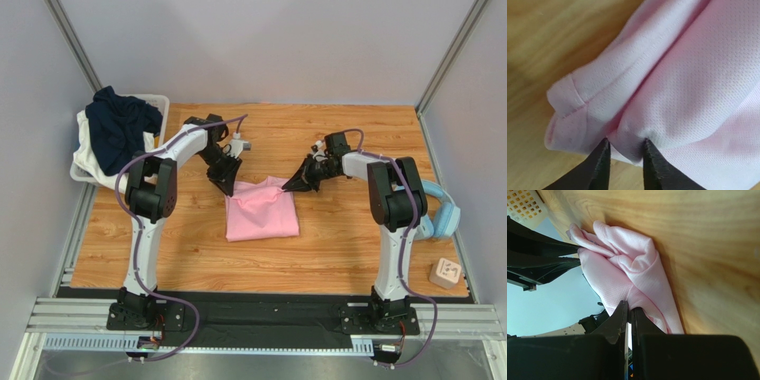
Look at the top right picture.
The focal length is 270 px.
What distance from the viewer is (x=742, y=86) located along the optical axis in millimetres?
135

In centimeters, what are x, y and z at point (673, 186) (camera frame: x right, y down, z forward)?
(1.3, 2.8, 8.3)

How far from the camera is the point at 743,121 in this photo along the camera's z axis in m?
0.182

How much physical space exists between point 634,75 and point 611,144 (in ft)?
0.133

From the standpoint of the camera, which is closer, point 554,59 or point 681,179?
point 681,179

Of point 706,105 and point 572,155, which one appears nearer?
point 706,105

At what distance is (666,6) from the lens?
12.5cm

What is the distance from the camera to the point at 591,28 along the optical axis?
0.398ft

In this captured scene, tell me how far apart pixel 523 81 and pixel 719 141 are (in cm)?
12.8

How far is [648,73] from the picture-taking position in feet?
0.451

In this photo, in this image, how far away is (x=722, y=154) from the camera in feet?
0.612

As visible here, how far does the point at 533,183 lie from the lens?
6.05 inches

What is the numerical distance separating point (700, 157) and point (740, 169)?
1.74 inches

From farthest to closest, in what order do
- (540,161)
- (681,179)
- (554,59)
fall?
(540,161), (554,59), (681,179)

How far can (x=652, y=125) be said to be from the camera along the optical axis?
137 mm

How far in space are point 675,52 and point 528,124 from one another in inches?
3.15

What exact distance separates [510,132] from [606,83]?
52 mm

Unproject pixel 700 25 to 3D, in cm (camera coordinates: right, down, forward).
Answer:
(3.1, -3.3, 13.1)

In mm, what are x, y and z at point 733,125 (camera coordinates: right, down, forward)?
(66, 20, 181)

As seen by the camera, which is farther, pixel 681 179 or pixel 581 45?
pixel 581 45

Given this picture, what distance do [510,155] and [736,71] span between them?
12.0 cm

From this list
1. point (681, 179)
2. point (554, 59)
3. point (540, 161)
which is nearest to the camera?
point (681, 179)

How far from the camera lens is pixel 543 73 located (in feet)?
0.399
